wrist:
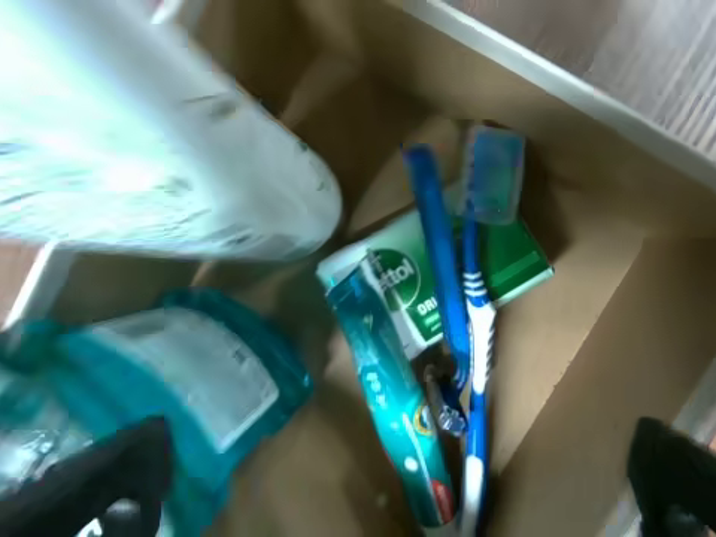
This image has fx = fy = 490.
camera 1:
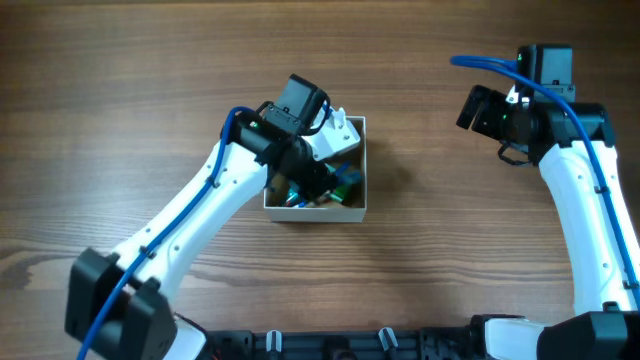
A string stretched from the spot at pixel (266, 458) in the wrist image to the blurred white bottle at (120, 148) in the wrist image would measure 20.9 cm.
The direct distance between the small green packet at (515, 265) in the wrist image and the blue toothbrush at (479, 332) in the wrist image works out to 3.2 cm.
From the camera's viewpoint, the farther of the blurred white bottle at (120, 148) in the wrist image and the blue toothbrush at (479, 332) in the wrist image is the blue toothbrush.
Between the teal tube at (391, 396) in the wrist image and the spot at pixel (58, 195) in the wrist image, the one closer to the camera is the spot at pixel (58, 195) in the wrist image.
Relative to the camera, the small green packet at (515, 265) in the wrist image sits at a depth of 19.5 cm.
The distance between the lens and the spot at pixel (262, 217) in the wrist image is 12.3 cm.
